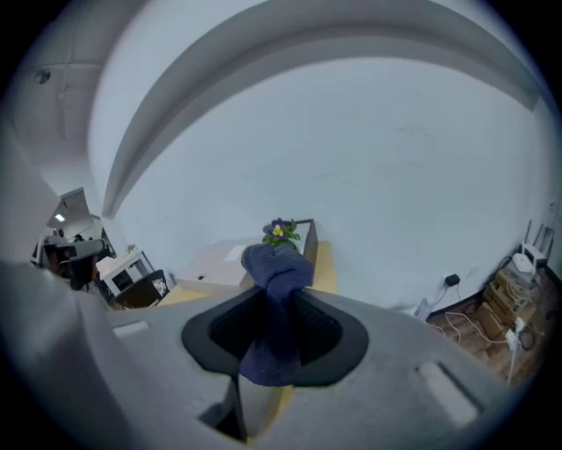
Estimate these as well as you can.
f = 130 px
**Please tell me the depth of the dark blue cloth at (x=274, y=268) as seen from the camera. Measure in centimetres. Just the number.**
10.0

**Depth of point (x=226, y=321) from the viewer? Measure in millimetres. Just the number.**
59

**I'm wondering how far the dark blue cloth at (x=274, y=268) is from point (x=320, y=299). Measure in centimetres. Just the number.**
4.0

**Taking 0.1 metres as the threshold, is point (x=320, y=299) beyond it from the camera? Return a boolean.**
False

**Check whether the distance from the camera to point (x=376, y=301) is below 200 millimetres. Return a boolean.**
False

